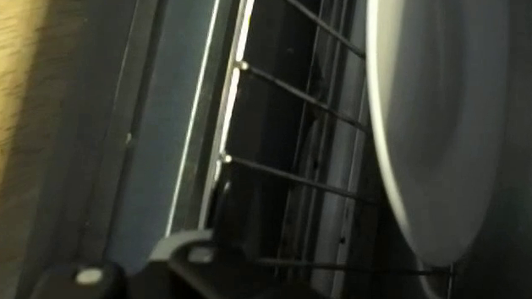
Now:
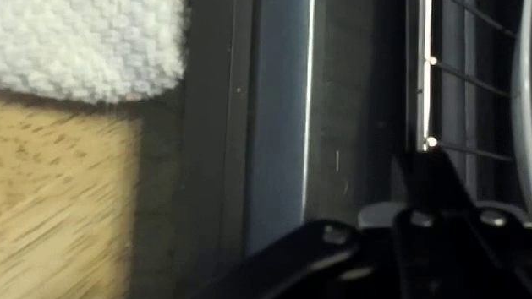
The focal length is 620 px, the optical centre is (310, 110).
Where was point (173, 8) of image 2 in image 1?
out of view
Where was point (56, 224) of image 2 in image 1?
out of view
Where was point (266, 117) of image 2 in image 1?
out of view
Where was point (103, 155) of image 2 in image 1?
out of view
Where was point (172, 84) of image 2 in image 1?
out of view
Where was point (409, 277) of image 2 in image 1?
on the gripper
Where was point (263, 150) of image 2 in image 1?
[171, 15]
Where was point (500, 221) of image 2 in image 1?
on the gripper
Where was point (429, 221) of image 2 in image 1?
on the gripper
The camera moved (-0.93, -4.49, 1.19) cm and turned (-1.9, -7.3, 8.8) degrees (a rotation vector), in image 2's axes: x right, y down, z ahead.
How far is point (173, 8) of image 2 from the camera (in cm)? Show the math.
Same point in image 1: out of view, so can't triangulate
Estimated depth ≈ 17.5 cm
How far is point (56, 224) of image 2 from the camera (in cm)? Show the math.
Same point in image 1: out of view, so can't triangulate
Estimated depth ≈ 17.4 cm
